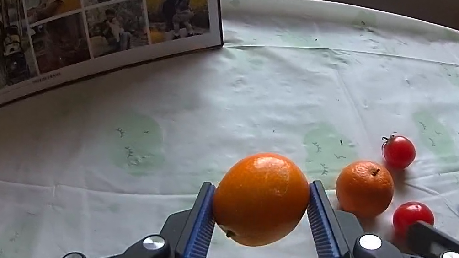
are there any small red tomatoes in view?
yes, on the right
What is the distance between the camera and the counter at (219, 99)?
Approximately 0.252 m.
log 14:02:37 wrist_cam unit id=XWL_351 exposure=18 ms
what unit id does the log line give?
the unit id is XWL_351.
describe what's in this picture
a gripper's two dark fingers are around a big orange fruit over a pale cloth with green patches, with a smaller orange fruit and two small red tomatoes to the right and a panel of photos at the top left.
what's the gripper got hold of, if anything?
it looks like it's holding a big orange.
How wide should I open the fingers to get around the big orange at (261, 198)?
Approximately 0.040 m.
